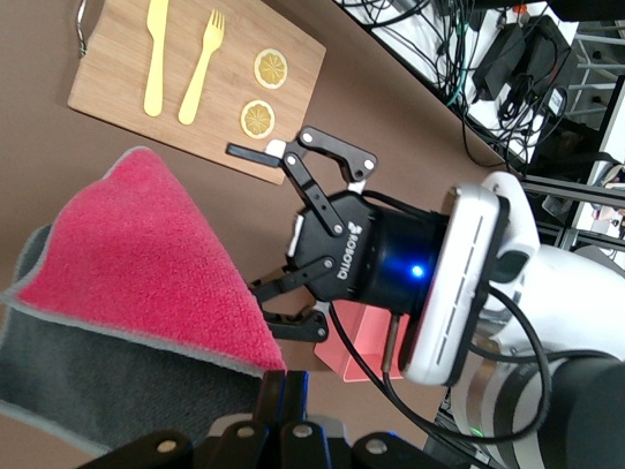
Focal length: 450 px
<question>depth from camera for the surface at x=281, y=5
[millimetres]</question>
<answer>685 mm</answer>
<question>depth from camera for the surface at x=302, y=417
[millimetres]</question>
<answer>131 mm</answer>
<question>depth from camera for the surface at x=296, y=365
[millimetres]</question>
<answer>922 mm</answer>
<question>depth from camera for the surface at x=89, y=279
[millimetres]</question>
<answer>199 mm</answer>
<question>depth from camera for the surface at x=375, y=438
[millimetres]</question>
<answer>111 mm</answer>
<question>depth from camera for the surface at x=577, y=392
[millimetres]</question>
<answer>268 mm</answer>
